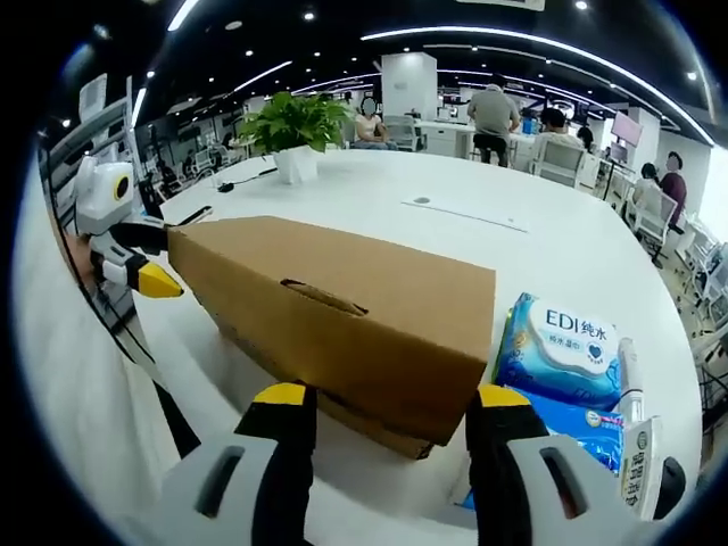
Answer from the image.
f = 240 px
From where the picture was taken, the potted plant at pixel (296, 121) is about 564 millimetres away.
By my estimate, the point at (217, 388) is 198 millimetres from the camera.
Of the point at (225, 424) and the point at (389, 141), the lower depth value goes to the point at (225, 424).
The distance from the camera to the point at (370, 92) comes out to 4681 millimetres.
The range from the camera to the point at (577, 328) is 158 millimetres.
The range from the camera to the point at (506, 185) is 636 millimetres.
The distance from the potted plant at pixel (296, 121) to the point at (577, 328) is 772 millimetres.
